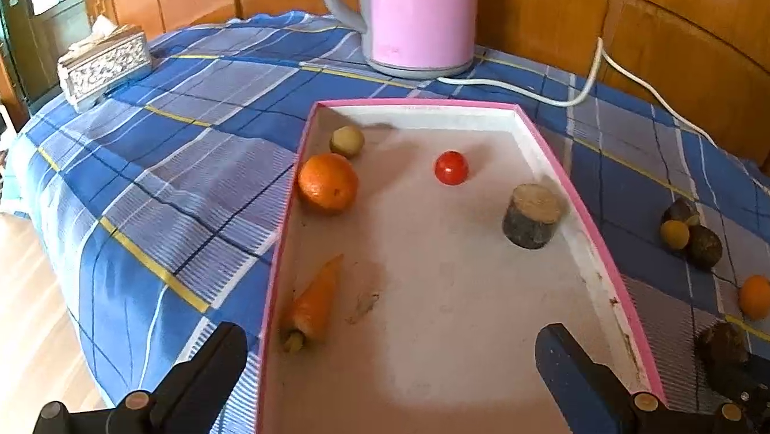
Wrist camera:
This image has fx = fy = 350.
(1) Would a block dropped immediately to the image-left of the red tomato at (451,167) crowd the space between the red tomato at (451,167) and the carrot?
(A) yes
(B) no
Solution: A
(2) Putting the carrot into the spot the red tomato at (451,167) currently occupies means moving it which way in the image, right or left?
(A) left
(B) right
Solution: B
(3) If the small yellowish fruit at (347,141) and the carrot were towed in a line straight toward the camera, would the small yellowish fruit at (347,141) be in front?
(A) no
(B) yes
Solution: A
